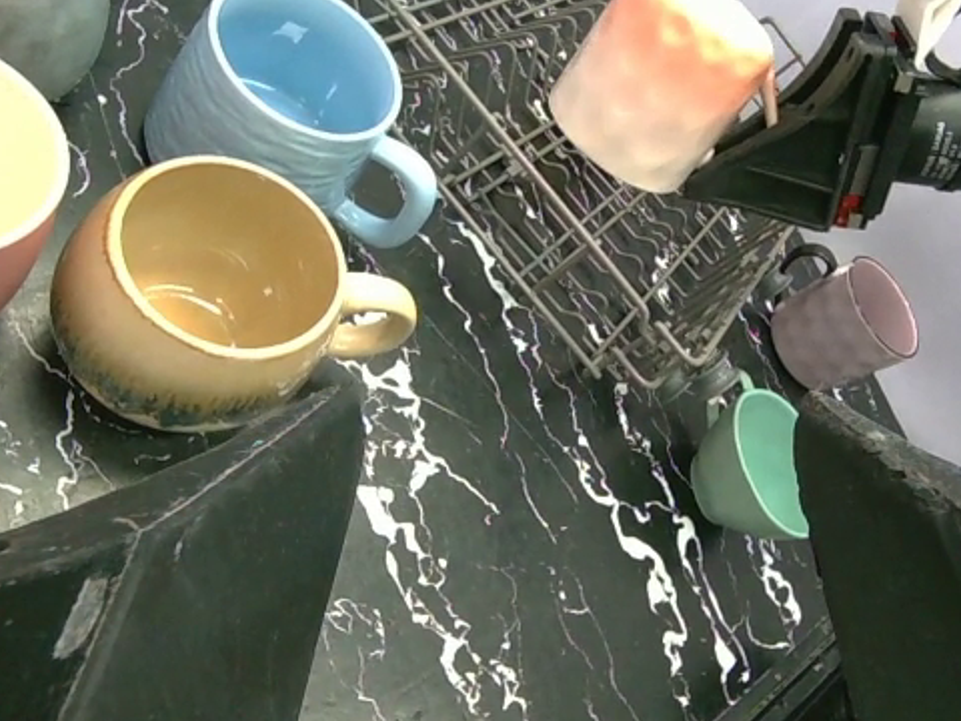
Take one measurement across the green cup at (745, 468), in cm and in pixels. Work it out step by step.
Physical size ≈ 8.2 cm
Edge pixels: (738, 397), (752, 533)
Size in the image = √((752 - 738)² + (533 - 397)²) = 137 px
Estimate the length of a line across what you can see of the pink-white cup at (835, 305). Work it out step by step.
Physical size ≈ 11.0 cm
Edge pixels: (815, 245), (859, 376)
Size in the image = √((859 - 815)² + (376 - 245)²) = 138 px
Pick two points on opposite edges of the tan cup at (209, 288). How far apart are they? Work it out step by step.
Physical size ≈ 10.4 cm
Edge pixels: (67, 359), (331, 229)
Size in the image = √((331 - 67)² + (359 - 229)²) = 294 px
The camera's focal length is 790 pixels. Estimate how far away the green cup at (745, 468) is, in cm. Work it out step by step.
Distance from the camera = focal length × physical size / size in the image = 790 × 8.2 / 137 = 47.3 cm
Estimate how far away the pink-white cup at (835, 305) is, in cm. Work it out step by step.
Distance from the camera = focal length × physical size / size in the image = 790 × 11.0 / 138 = 63.0 cm
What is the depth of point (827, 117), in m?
0.388
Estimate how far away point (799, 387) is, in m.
0.651
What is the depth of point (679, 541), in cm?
48.8
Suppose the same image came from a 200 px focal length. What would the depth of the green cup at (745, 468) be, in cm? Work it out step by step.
Distance from the camera = focal length × physical size / size in the image = 200 × 8.2 / 137 = 12.0 cm
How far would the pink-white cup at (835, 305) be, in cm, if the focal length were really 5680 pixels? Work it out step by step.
Distance from the camera = focal length × physical size / size in the image = 5680 × 11.0 / 138 = 452.8 cm
